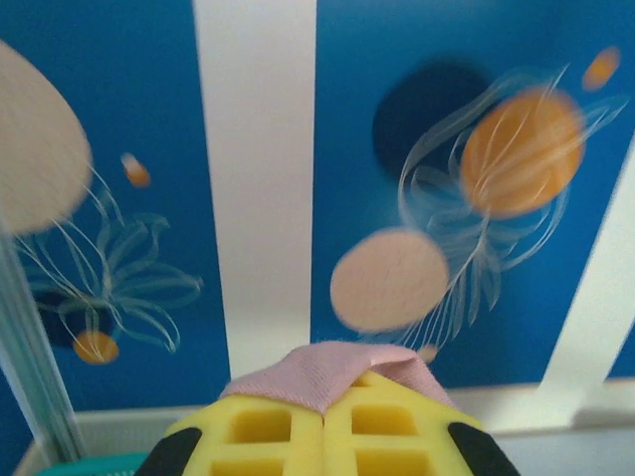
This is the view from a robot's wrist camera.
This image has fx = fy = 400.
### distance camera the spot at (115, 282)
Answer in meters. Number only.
0.523

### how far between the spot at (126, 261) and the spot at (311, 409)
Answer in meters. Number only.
0.505

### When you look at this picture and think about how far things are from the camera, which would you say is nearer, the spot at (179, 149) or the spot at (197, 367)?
spot at (179, 149)

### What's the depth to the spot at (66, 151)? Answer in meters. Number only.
0.441

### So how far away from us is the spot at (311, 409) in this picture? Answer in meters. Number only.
0.070

